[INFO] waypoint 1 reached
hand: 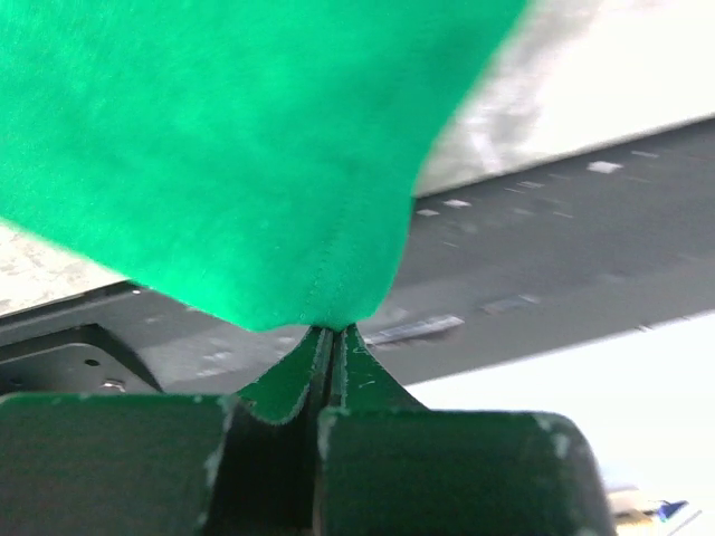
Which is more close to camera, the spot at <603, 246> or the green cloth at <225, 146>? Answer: The green cloth at <225, 146>.
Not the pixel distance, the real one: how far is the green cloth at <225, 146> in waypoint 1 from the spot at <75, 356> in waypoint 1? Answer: ~131 millimetres.
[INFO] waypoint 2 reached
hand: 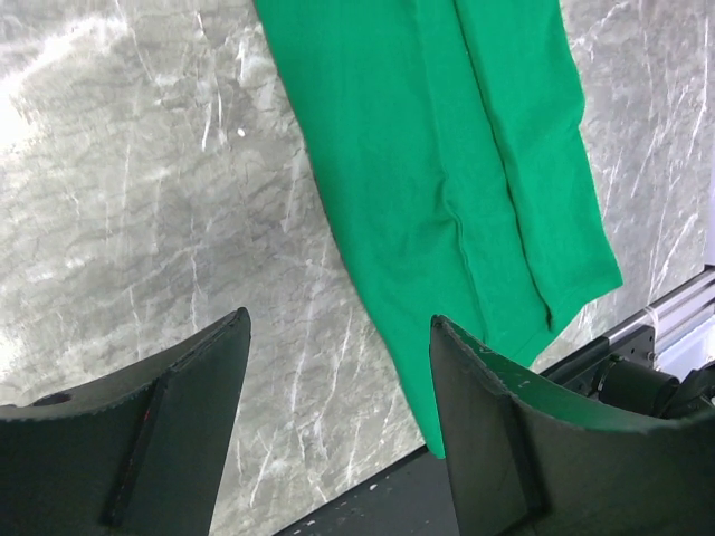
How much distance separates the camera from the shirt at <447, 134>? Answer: ~306 millimetres.
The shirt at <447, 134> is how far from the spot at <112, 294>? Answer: ~232 millimetres.
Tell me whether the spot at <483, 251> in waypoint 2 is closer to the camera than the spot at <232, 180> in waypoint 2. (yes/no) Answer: No.
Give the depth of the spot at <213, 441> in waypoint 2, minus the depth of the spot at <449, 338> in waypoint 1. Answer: -102 millimetres.
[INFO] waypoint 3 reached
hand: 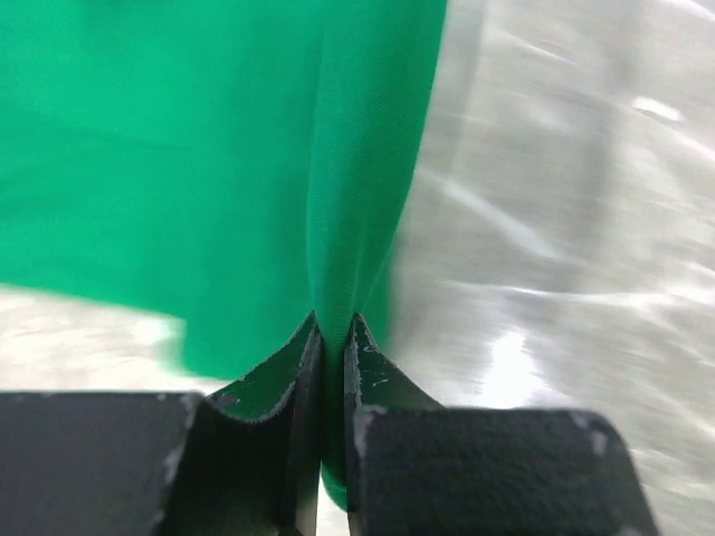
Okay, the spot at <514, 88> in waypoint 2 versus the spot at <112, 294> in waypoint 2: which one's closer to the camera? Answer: The spot at <112, 294> in waypoint 2.
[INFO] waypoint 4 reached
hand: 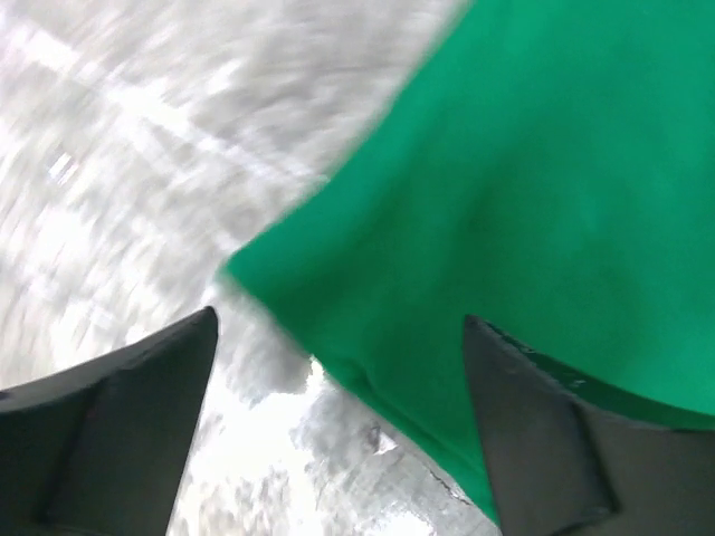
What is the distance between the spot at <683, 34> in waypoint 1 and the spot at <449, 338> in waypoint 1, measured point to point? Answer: ~145 millimetres.
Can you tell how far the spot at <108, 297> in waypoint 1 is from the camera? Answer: ~182 millimetres.
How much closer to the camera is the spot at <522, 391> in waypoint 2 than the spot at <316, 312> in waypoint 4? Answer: 103 millimetres.
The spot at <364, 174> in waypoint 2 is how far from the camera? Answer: ~274 millimetres.
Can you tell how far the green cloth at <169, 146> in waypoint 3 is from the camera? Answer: ~226 millimetres.
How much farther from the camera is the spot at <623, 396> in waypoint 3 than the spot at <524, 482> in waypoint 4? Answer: 107 millimetres.
